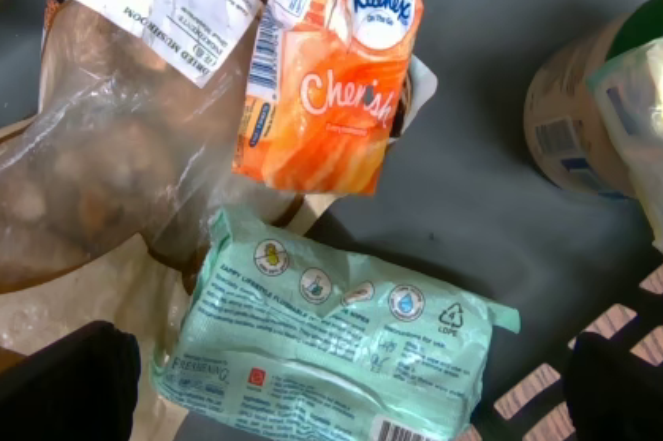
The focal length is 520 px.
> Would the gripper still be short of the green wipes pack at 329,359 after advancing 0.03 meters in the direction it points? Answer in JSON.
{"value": true}
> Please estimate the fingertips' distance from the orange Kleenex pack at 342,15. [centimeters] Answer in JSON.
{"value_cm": 10.2}
